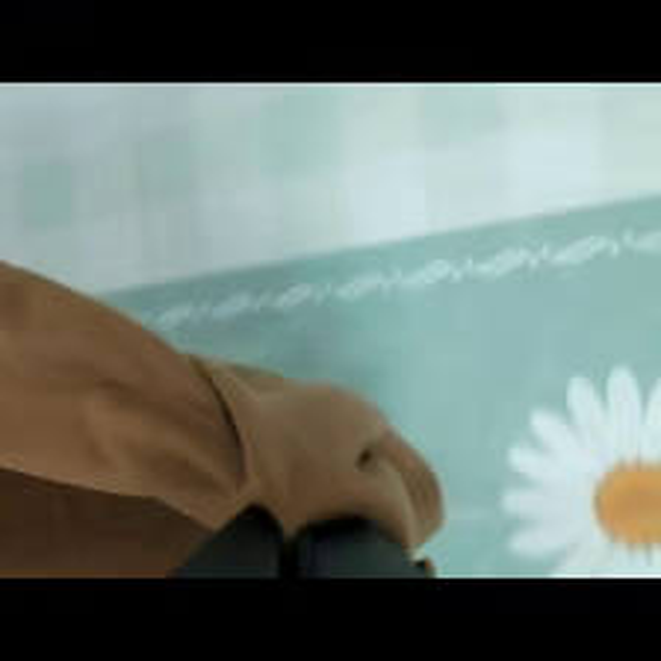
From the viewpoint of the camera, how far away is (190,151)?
0.375 metres

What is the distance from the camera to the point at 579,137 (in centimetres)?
31.8

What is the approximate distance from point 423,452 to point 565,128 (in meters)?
0.170

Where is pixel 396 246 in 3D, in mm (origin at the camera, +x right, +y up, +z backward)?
(56, 62, -345)

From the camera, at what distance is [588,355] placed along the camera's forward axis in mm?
321

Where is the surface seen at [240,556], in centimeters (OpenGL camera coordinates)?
(-1.0, -3.9, -14.0)

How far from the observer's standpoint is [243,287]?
0.371 meters

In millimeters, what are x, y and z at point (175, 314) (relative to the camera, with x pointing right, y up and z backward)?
(-63, 30, -384)

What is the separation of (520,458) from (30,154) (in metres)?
0.326

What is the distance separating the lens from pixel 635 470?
0.317 meters

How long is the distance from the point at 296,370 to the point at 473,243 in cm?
11.2

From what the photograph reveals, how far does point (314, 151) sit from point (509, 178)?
99 mm

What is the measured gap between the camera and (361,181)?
1.144ft

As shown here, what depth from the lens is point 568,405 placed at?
0.325 m

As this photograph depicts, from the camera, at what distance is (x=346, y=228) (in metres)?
0.352

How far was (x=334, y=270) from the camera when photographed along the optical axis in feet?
1.166

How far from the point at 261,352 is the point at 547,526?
6.71 inches

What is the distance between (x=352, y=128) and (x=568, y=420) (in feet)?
0.596
